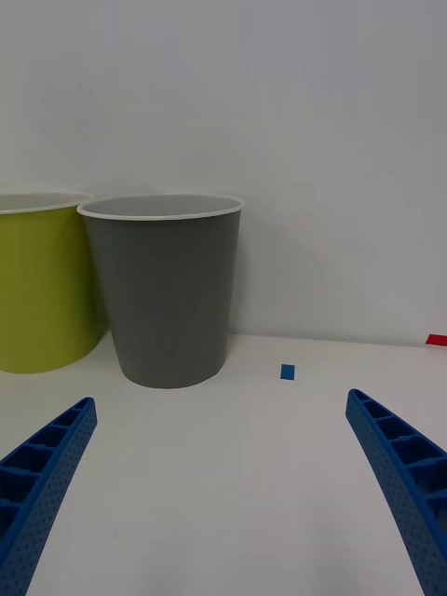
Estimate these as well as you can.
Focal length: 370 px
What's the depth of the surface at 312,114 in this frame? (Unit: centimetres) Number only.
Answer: 48.7
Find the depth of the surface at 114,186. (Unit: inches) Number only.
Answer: 22.5
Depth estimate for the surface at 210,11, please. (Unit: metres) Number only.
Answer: 0.458
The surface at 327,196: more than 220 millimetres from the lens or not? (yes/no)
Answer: yes
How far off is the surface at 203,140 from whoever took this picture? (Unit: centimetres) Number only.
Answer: 52.3
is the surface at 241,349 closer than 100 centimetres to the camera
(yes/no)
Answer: yes
